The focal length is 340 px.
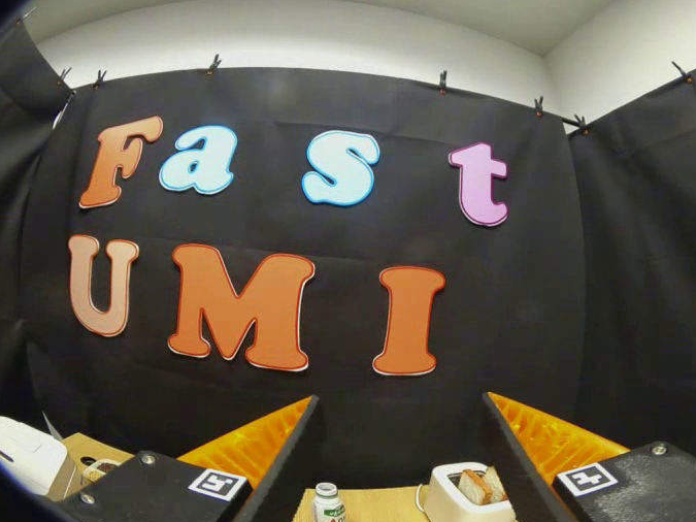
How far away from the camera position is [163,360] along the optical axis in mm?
744

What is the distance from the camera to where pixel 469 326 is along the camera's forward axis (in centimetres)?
79.0

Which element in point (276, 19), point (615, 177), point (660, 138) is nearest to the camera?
point (660, 138)

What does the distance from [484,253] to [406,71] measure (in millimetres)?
1140

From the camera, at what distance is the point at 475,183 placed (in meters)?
0.846

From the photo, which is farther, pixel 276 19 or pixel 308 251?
pixel 276 19

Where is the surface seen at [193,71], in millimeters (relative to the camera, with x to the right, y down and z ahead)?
(-567, -717, 868)

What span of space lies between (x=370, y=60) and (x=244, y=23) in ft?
2.306

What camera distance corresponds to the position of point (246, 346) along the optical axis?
762 millimetres

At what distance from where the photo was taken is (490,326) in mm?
792

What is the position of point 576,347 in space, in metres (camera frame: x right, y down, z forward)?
(0.671, 0.304, 0.786)

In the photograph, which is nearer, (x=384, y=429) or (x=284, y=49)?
(x=384, y=429)

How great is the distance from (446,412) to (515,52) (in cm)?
229.7

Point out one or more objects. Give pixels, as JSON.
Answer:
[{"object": "rice cooker", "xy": [19, 454]}, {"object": "small bottle", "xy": [328, 510]}]

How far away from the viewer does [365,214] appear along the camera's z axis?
81.8 centimetres

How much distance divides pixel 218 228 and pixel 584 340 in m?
1.093

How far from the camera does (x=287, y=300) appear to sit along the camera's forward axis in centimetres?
77.7

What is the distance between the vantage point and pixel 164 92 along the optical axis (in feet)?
2.786
